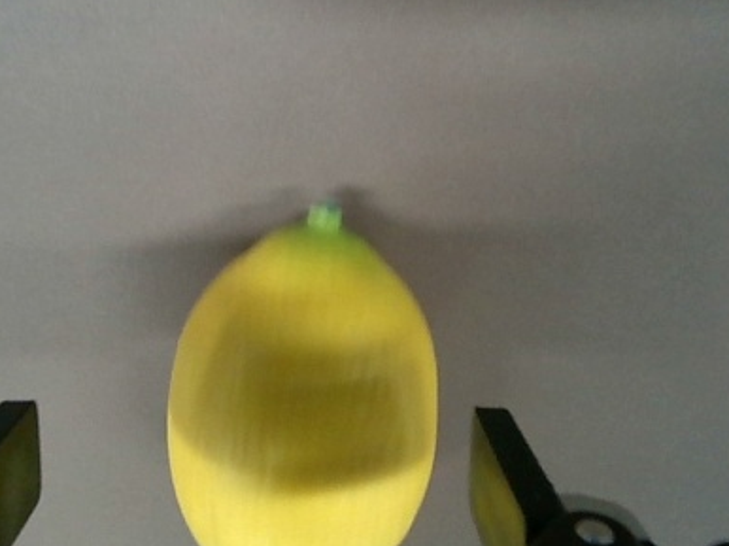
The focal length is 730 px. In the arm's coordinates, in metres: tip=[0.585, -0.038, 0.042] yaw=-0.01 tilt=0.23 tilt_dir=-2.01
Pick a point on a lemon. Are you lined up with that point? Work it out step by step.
Lemon: at (303, 376)
Going straight down, the gripper lands at: (256, 443)
Gap right in the picture ≈ 0.011 m
Gap up in the picture ≈ 0.021 m
Picture right, in the arm's axes = (cos(yaw), sin(yaw)) = (cos(-0.01), sin(-0.01)) = (1.000, -0.010)
Picture up, in the arm's axes = (-sin(yaw), cos(yaw)) = (0.010, 1.000)
Move = gap right · picture right + gap up · picture up = 0.011 · (1.000, -0.010) + 0.021 · (0.010, 1.000) = (0.011, 0.021) m
Target = tip + move = (0.585, -0.038) + (0.011, 0.021) = (0.596, -0.017) m
Length of the move = √(0.011² + 0.021²) = 0.024 m
Lined up (within 0.02 m)? 0.024 ≥ 0.02, so no
